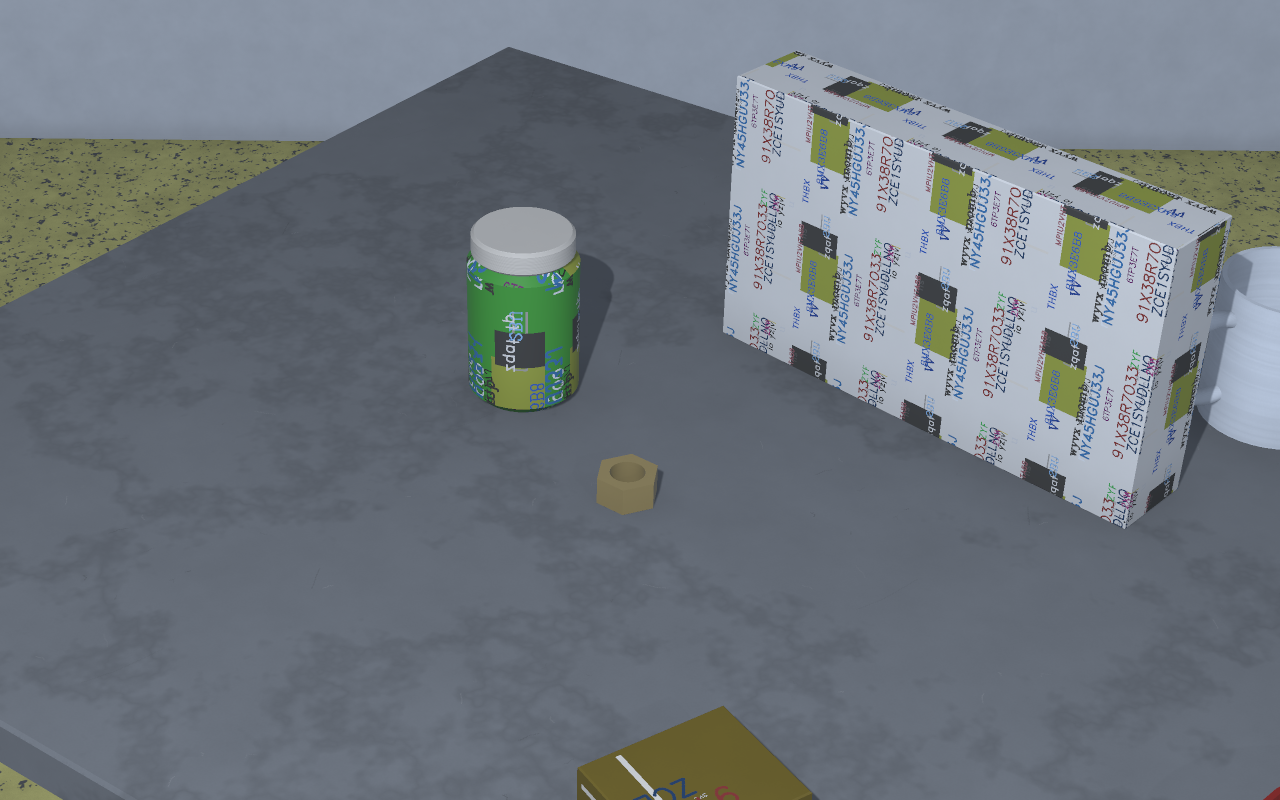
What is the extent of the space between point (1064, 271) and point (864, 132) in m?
0.145

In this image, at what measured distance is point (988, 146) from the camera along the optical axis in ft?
3.865

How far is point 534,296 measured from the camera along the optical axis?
1214mm

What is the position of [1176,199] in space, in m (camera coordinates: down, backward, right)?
(-0.108, -1.129, 0.288)

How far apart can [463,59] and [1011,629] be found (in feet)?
7.300

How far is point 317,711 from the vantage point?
1032mm

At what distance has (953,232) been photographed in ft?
3.874

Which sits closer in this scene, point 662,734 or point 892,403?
point 662,734

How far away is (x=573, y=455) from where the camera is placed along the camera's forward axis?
4.021ft

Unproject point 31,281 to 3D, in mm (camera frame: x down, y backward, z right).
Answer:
(-161, -2860, -828)

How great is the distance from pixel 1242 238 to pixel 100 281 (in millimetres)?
2087

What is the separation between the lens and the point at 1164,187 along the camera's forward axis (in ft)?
10.470

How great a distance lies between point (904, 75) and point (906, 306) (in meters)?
2.056

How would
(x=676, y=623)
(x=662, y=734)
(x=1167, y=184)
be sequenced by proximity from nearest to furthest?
(x=662, y=734) → (x=676, y=623) → (x=1167, y=184)

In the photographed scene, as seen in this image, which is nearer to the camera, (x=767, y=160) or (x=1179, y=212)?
(x=1179, y=212)

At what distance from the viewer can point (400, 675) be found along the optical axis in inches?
41.59

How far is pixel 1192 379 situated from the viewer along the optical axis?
1164 millimetres
